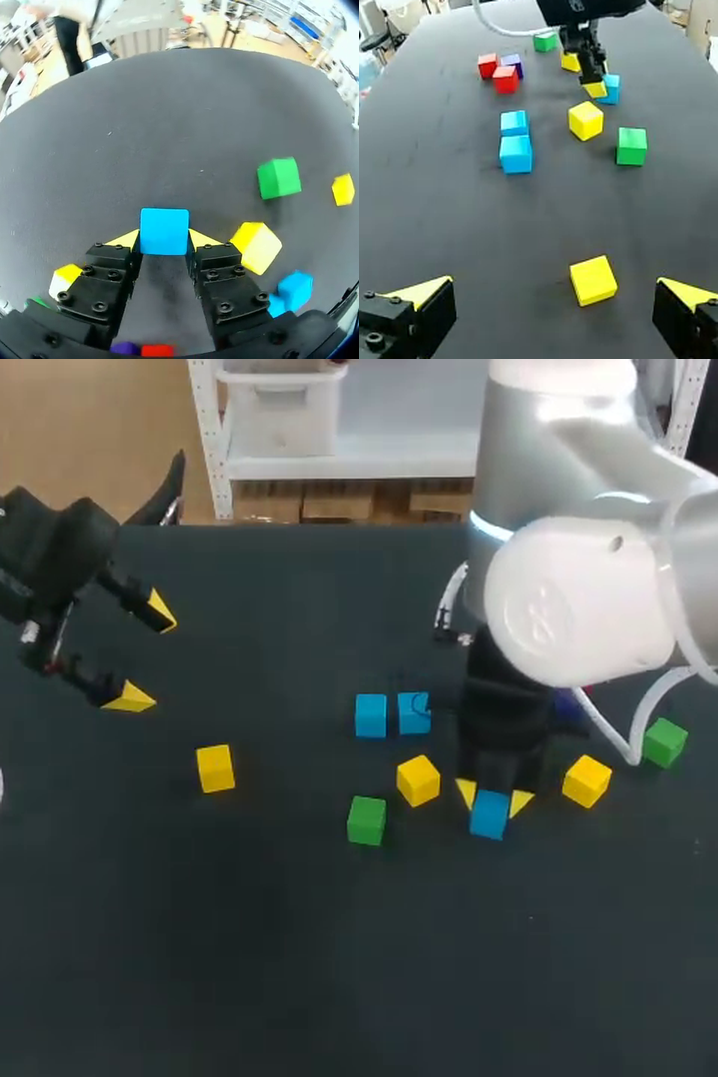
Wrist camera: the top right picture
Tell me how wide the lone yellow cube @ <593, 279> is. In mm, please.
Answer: Around 33 millimetres.
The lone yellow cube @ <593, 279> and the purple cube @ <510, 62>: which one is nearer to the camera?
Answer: The lone yellow cube.
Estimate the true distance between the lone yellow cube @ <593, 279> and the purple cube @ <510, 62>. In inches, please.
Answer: Around 13.4 inches.
